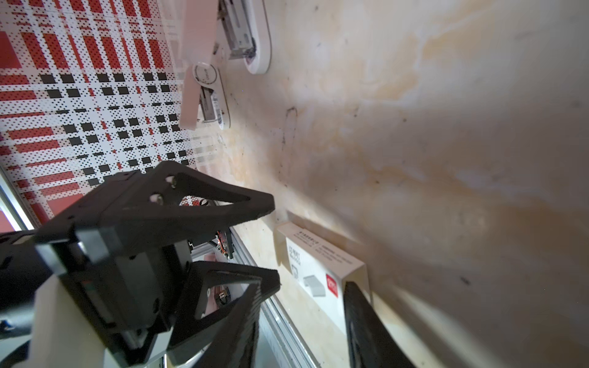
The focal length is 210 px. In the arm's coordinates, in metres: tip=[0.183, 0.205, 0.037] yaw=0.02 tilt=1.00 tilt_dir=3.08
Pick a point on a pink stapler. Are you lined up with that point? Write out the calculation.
Pink stapler: at (191, 98)
Going straight down, the gripper lands at: (324, 280)
Error right in the picture: about -0.193 m
Error up in the picture: about 0.073 m
Picture right, in the arm's axes = (cos(yaw), sin(yaw)) = (cos(0.02), sin(0.02)) = (1.000, 0.020)
Picture up, in the arm's axes = (-sin(yaw), cos(yaw)) = (-0.020, 1.000)
Move = error right * picture right + error up * picture up = -0.193 * (1.000, 0.020) + 0.073 * (-0.020, 1.000) = (-0.194, 0.069) m
Target = tip + move = (0.183, 0.205) + (-0.194, 0.069) = (-0.011, 0.274) m
Length of the move = sqrt((-0.194)^2 + 0.069^2) = 0.206 m
Lined up (within 0.02 m)? 0.206 >= 0.02, so no
